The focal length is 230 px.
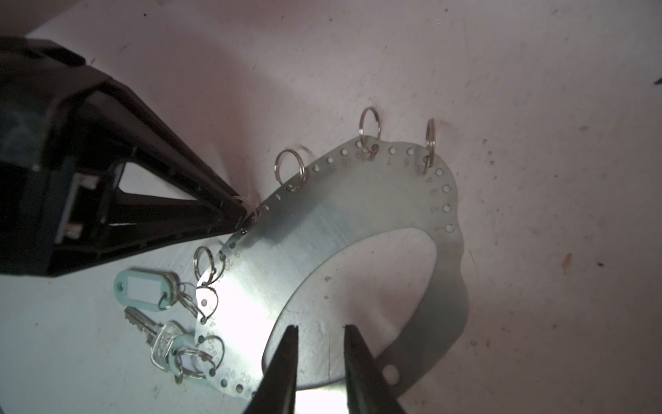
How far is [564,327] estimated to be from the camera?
0.10 meters

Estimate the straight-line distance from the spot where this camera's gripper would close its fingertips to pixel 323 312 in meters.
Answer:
0.04

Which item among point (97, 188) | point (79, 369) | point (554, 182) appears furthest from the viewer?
point (79, 369)

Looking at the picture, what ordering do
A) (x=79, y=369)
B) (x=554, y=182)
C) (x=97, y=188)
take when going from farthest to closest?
(x=79, y=369) → (x=554, y=182) → (x=97, y=188)

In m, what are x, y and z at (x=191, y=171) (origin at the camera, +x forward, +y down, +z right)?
(0.105, -0.015, -0.057)

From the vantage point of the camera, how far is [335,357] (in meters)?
0.12

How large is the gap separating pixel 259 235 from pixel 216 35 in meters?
0.15

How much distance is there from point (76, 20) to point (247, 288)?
295mm

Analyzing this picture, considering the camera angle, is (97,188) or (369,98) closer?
(97,188)

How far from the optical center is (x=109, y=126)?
0.254 ft

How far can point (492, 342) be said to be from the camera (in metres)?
0.11

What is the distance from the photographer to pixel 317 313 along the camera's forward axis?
0.424ft

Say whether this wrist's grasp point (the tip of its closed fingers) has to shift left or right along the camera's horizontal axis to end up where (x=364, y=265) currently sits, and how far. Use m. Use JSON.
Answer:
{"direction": "right", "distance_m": 0.027}

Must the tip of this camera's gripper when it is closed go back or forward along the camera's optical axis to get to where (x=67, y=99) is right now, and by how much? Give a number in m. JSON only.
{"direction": "back", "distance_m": 0.024}

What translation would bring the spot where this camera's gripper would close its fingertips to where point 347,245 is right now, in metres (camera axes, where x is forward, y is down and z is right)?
(0.037, -0.030, 0.018)

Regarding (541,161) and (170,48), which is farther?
(170,48)

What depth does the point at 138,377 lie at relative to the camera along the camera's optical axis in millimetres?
149

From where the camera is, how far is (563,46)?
0.12 m

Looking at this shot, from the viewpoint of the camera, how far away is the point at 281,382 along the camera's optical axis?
0.212 ft

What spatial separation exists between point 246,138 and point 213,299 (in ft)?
0.33

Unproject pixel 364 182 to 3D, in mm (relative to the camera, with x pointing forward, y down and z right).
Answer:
(134, -13, 27)

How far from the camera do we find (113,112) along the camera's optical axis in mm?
85

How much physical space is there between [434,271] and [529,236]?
0.05 meters

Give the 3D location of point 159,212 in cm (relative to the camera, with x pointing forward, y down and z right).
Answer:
(12.4, 0.3, -8.5)

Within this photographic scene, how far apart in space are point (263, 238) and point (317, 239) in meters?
0.03

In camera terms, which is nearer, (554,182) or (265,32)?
(554,182)

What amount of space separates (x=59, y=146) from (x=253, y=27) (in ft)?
0.49
